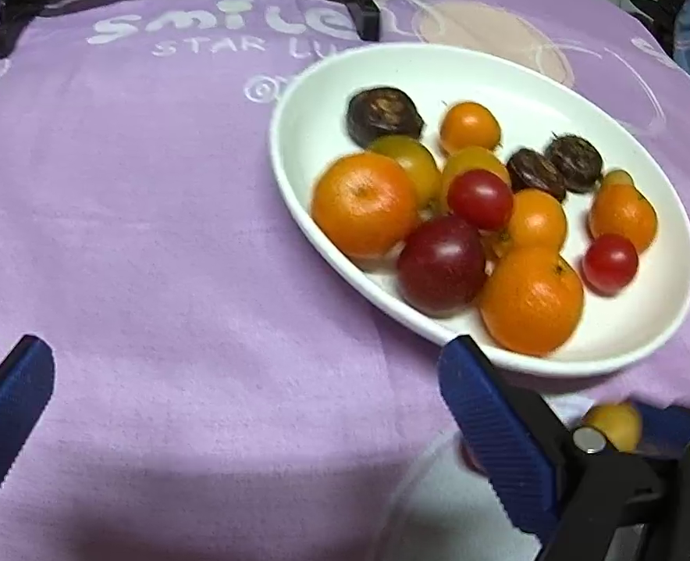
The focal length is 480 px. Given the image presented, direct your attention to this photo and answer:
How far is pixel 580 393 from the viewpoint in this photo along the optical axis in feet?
0.65

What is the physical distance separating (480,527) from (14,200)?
10.61 inches

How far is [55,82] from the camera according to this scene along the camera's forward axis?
10.97 inches

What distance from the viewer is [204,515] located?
148 mm

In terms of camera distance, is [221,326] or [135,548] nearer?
[135,548]

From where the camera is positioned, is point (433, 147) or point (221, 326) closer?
point (221, 326)

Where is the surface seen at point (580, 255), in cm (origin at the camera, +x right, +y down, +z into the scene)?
(13.2, -0.8, 24.5)

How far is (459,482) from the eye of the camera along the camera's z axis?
0.559 ft

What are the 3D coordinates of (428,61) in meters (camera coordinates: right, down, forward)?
(0.065, -0.151, 0.313)

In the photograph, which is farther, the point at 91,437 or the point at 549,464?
the point at 91,437

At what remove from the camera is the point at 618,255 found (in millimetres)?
212

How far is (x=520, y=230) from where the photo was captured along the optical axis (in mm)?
206

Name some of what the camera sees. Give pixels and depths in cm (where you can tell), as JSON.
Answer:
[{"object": "yellow fruit", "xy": [613, 427]}, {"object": "purple tablecloth", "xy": [89, 214], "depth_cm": 21.5}]

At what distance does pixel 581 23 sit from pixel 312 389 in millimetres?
518

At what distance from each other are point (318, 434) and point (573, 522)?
0.12 meters

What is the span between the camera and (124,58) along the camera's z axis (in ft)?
0.99

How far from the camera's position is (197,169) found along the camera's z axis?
9.73 inches

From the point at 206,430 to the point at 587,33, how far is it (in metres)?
0.53
